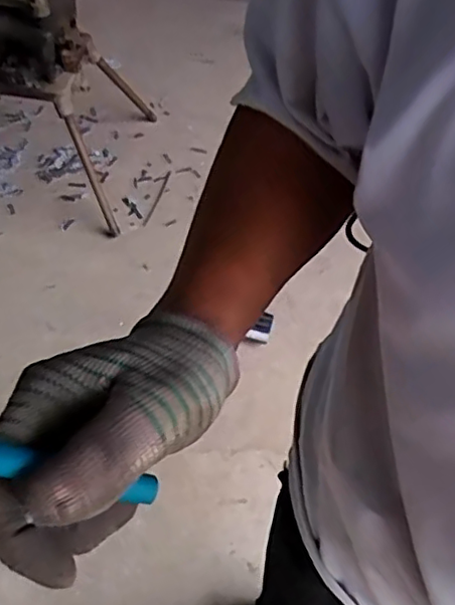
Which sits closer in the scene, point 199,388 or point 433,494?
point 199,388

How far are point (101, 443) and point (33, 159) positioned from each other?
1867mm

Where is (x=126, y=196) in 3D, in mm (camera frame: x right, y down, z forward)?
(-309, -317, 1859)

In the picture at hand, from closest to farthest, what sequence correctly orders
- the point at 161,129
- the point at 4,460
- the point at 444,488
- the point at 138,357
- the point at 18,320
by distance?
1. the point at 4,460
2. the point at 138,357
3. the point at 444,488
4. the point at 18,320
5. the point at 161,129

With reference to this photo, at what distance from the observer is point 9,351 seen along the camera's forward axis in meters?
1.54

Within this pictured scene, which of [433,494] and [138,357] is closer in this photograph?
[138,357]

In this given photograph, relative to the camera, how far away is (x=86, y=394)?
0.765 ft

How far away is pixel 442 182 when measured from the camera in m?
0.24

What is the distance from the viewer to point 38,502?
198 millimetres

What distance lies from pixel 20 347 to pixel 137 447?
1443mm

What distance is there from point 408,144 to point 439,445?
14.0 cm

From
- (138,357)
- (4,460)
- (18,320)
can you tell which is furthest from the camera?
(18,320)

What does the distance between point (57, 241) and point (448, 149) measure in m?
1.61

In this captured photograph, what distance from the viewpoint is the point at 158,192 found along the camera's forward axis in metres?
1.89

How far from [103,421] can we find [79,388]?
0.077 ft

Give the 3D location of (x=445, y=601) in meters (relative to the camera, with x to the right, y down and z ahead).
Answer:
(0.119, 0.165, 0.332)

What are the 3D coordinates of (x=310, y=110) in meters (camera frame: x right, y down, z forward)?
(0.043, -0.102, 0.342)

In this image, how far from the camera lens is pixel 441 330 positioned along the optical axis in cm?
26.5

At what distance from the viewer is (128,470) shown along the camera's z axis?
8.21 inches

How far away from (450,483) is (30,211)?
168.3 centimetres

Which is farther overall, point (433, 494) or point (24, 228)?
point (24, 228)

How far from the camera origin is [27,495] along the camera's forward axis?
0.20 meters

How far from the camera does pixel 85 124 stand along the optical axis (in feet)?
6.68
